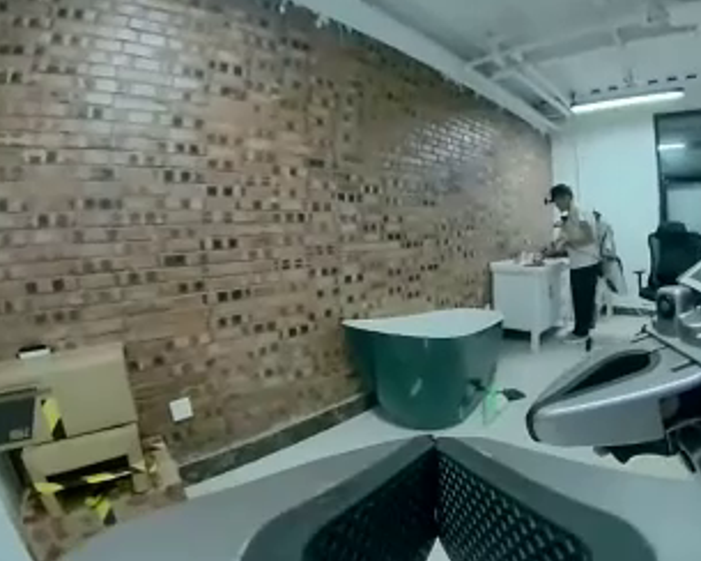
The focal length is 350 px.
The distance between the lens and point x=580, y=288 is 2.88 metres.
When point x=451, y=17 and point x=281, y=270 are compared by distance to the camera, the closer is point x=281, y=270.
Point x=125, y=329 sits 1.42 metres from the camera.
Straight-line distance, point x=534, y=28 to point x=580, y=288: 2.46 metres.
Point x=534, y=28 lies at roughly 2.15 metres from the camera.
